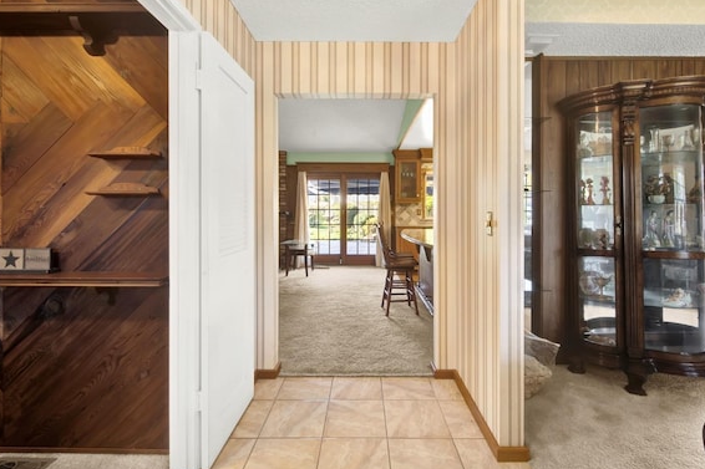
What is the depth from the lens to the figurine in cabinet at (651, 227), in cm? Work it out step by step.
Opposite edges: (650, 210), (652, 248)
Physical size across the line of sight ~ 27.8 cm
Size in the image = sqrt((652 - 650)**2 + (248 - 210)**2) = 38 px
Focal length ~ 340 px
Distance = focal length * physical size / size in the image = 340 * 27.8 / 38 = 248.7 cm
